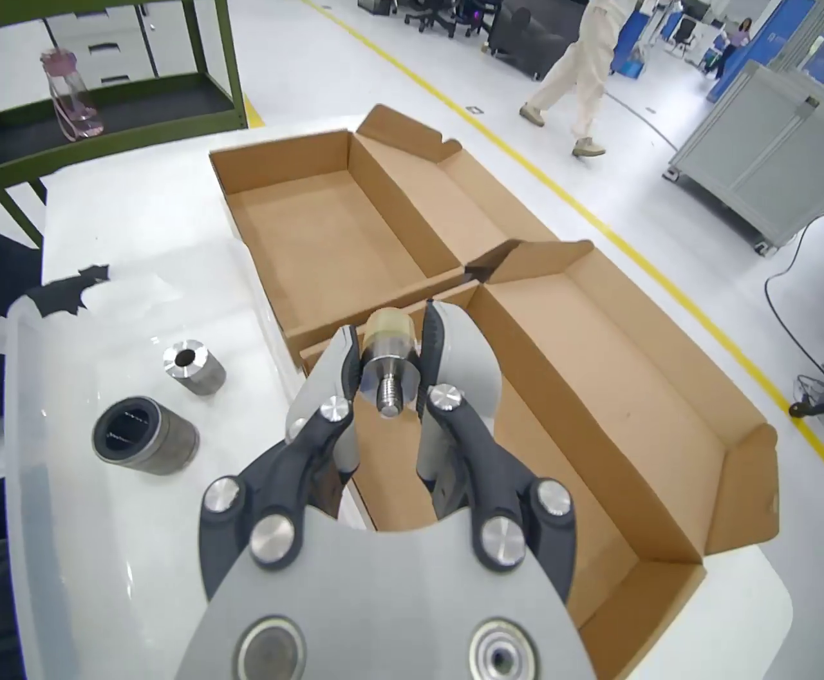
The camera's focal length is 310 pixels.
Q: How wide must the gripper open to fit around the small silver bushing? Round it. Don't use digits.
A: Four centimetres.
Q: Please estimate the real-world length of the small silver bushing, taking its longest visible dimension. Round it. Don't use digits.
A: Six centimetres.
Q: Estimate depth: the small silver bushing. Round it. Don't use digits.
A: Twenty-seven centimetres.
